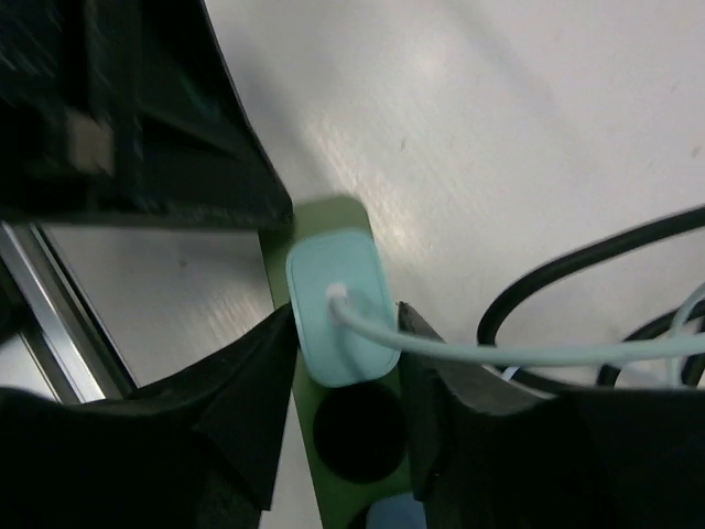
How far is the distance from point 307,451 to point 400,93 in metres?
0.17

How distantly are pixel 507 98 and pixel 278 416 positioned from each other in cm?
18.1

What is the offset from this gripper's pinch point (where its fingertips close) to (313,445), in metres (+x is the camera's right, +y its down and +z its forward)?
(-0.013, 0.051, 0.015)

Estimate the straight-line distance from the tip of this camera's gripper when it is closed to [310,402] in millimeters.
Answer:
41

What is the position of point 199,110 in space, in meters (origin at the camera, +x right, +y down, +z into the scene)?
(-0.047, -0.044, 0.124)

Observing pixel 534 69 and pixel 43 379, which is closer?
pixel 43 379

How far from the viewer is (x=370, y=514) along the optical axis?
0.515ft

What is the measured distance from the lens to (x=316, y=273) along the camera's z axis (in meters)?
0.13

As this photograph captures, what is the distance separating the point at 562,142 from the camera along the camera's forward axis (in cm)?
21.0

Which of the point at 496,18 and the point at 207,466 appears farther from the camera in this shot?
the point at 496,18

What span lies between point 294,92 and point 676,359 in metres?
0.22

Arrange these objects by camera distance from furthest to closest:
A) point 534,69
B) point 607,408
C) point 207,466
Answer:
1. point 534,69
2. point 207,466
3. point 607,408

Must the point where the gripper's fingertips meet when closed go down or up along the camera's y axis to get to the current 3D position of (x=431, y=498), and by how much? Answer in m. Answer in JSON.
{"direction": "down", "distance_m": 0.032}

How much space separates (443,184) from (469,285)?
0.163 ft

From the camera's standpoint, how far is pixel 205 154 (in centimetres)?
12.7

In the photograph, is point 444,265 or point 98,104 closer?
point 98,104

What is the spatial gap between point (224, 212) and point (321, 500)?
11.3cm

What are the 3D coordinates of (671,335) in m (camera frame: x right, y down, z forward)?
(0.140, 0.033, 0.193)

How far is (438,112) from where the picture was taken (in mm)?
213

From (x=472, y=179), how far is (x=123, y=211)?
0.16 meters

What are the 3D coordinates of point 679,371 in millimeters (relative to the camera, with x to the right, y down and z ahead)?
(143, 49, 193)

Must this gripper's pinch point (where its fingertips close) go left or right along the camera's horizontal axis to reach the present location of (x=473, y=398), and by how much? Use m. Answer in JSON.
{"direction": "right", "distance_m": 0.024}

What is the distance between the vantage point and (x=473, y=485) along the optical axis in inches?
2.40

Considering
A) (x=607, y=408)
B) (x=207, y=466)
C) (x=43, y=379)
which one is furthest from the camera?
(x=43, y=379)

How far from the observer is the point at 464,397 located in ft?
0.24

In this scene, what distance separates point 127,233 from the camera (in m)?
0.20

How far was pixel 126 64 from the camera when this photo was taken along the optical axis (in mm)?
90
